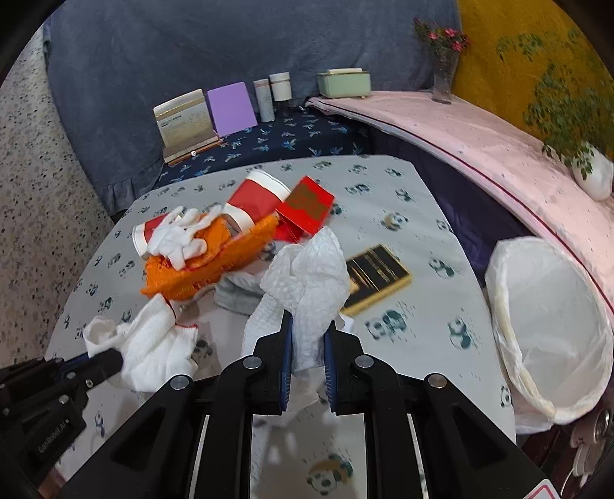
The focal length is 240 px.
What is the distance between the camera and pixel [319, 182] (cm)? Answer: The depth is 38.0 cm.
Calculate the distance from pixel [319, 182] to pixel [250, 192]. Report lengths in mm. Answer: Roughly 130 mm.
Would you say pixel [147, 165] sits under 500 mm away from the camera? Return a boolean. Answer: False
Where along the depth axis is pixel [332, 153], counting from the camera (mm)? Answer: It's about 719 mm away.
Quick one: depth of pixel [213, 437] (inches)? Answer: Its depth is about 1.7 in.
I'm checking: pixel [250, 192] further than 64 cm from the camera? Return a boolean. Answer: False
